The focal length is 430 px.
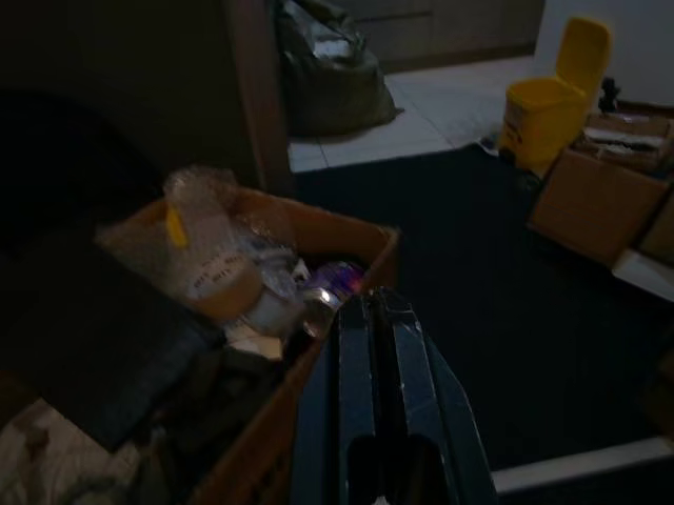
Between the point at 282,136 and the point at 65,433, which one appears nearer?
the point at 65,433

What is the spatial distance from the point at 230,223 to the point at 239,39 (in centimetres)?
27.7

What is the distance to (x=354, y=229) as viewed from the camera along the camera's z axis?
20.75 inches

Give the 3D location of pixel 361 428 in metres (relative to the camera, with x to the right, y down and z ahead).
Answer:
(0.003, 0.027, 0.065)

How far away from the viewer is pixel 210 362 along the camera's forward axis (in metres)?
0.402

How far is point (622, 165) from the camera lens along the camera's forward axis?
106.3 cm

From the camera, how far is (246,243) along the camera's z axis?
534 mm

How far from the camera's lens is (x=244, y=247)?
0.526 metres

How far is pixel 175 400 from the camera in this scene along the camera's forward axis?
39.2 cm

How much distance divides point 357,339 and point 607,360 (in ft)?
3.648

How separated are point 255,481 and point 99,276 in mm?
275

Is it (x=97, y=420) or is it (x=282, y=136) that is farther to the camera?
(x=282, y=136)

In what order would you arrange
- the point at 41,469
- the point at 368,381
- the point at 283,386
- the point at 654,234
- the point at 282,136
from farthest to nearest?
1. the point at 654,234
2. the point at 282,136
3. the point at 41,469
4. the point at 283,386
5. the point at 368,381

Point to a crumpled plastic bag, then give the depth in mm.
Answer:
[205,246], 530 mm

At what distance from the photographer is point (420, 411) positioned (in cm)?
6.8

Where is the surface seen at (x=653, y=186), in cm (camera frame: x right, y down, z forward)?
(72.9, -14.8, 100.5)

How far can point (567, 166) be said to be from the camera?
1.152 m
